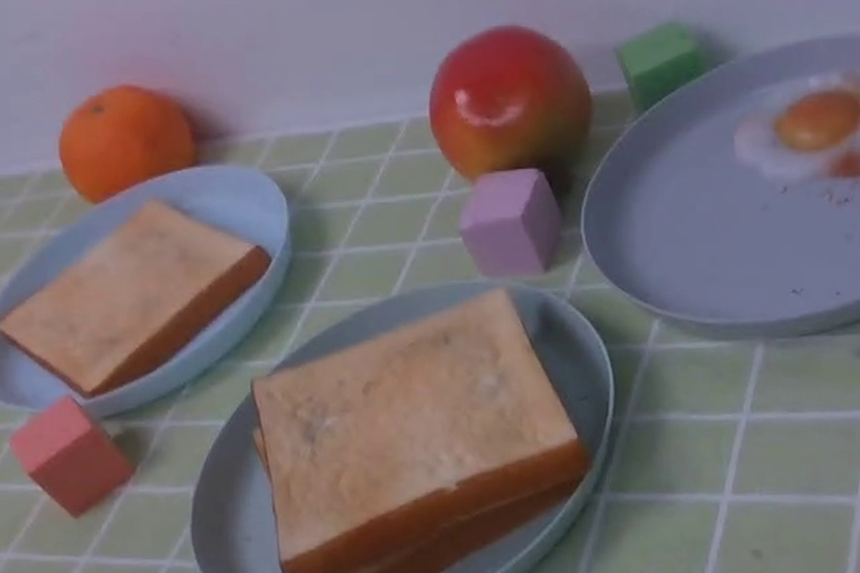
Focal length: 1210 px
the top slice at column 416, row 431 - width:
11.2 cm
